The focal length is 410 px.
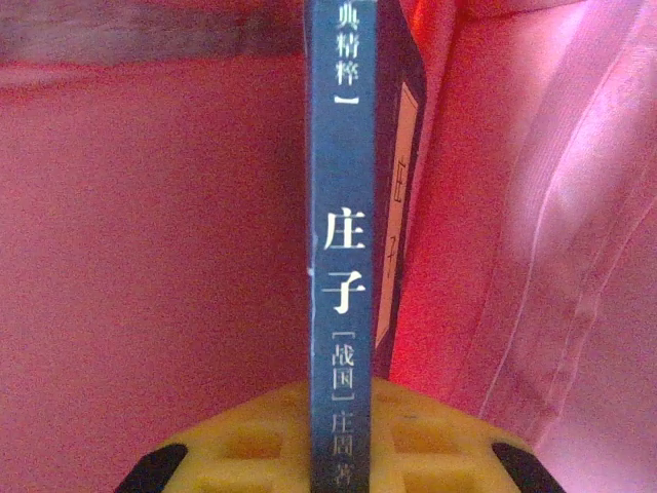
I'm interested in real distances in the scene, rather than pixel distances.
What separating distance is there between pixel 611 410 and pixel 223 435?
0.499 ft

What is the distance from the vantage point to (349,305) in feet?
0.188

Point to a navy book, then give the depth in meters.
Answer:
[339,205], 0.054 meters

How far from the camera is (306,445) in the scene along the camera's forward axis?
6.4 centimetres

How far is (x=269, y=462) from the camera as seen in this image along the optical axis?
6.0 cm

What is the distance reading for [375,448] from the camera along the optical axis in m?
0.063

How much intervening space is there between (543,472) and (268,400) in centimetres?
4.8

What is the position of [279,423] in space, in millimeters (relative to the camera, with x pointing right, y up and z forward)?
(-8, -30, 70)

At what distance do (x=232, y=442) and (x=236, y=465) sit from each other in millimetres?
11

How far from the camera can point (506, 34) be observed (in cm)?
14.7

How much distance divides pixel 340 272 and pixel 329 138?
0.059ft

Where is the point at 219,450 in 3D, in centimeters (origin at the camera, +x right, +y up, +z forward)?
(-1.8, -3.3, 6.6)

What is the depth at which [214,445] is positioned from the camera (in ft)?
0.218

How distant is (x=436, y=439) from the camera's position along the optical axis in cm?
7.1

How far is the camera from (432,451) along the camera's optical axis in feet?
0.231
